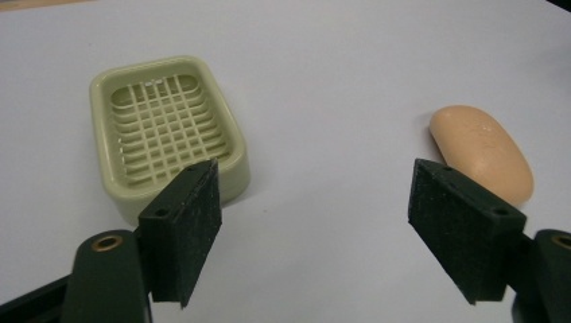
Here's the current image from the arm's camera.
| the dish near (164, 132) camera distance | 8.4 inches |
| depth gap point (61, 256) vs point (159, 236) | 3.9 inches |
| est. distance the dish near (164, 132) to the soap near (482, 154) | 9.0 inches |
| distance camera to the soap near (482, 154) | 8.0 inches |
| point (8, 97) range from camera | 9.3 inches |
